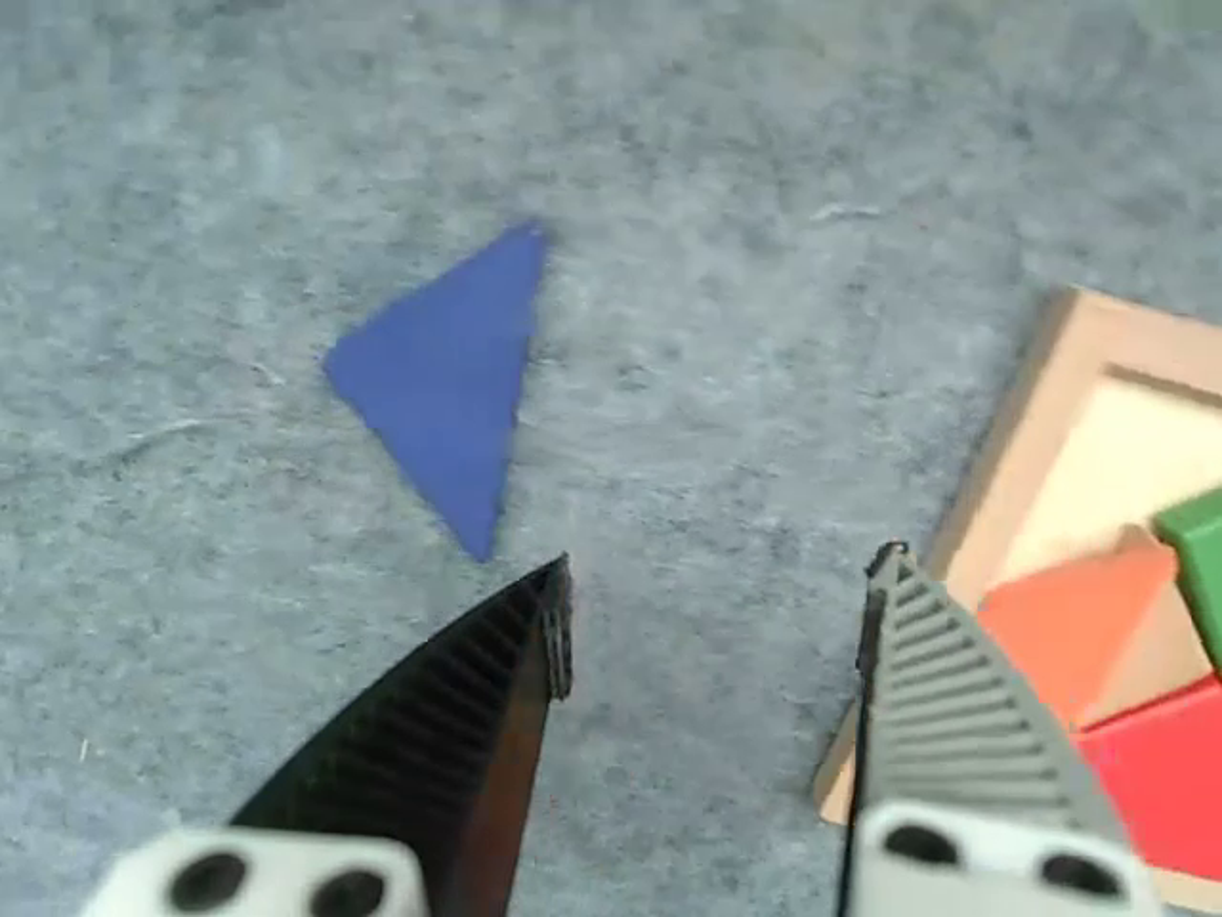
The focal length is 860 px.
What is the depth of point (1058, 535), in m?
0.165
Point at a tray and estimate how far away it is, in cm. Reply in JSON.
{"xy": [1032, 449], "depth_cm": 15.2}
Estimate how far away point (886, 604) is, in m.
0.108
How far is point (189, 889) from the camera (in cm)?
7.1
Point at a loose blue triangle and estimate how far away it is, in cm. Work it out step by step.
Position in the image: (447, 384)
Edges: (327, 358), (520, 393)
Apparent size = sqrt((520 - 327)^2 + (393 - 358)^2) = 196 px
Actual size ≈ 3.3 cm
Distance = focal length * actual size / apparent size = 860 * 3.3 / 196 = 14.5 cm
